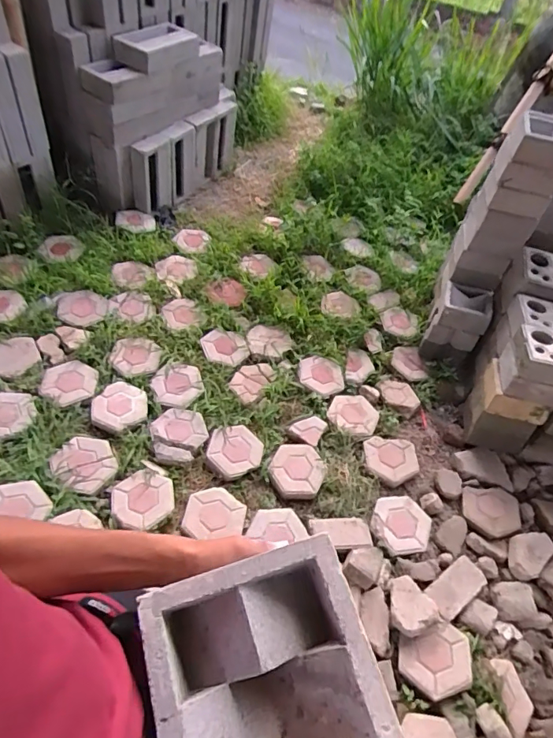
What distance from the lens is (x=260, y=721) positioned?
1.447ft

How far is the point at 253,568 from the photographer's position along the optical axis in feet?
1.510

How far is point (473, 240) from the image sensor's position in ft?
6.491

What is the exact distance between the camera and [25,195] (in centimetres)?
190.9

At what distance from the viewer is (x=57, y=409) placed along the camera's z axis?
1.683 m

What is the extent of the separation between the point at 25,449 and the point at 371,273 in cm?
179.2

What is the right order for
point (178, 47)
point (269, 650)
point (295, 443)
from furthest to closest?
point (178, 47) > point (295, 443) > point (269, 650)

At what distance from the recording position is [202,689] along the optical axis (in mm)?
448

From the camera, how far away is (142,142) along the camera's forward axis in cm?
227.4

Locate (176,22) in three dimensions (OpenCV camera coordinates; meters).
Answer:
(-0.471, -1.624, 2.160)

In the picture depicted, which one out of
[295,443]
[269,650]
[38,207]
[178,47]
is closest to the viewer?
[269,650]

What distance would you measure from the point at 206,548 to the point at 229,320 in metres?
1.623

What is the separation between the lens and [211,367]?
6.221ft

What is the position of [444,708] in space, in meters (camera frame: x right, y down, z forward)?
(0.477, 0.962, 1.307)

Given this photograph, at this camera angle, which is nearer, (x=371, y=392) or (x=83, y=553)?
(x=83, y=553)

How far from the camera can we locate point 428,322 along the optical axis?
2123 millimetres

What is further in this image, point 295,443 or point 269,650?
point 295,443

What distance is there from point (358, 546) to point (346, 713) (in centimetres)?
119.0

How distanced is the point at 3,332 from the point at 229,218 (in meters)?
1.328

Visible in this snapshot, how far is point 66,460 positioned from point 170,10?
2053mm

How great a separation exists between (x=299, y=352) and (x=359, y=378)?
11.27 inches

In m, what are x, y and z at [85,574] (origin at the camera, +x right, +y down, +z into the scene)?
(-0.191, 0.206, 0.461)

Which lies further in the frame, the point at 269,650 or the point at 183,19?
the point at 183,19
